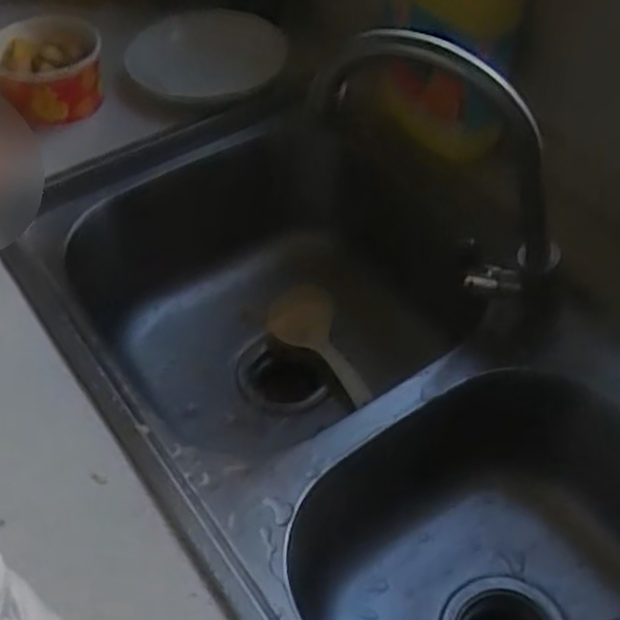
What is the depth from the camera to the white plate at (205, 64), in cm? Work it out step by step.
Opposite edges: (123, 57), (287, 57)
Physical size parallel to the image plane ≈ 17.8 cm
Size in pixels = 287 - 123 = 164 px
Focal length ≈ 750 px
Depth = focal length × physical size / size in pixels = 750 × 17.8 / 164 = 81.4 cm
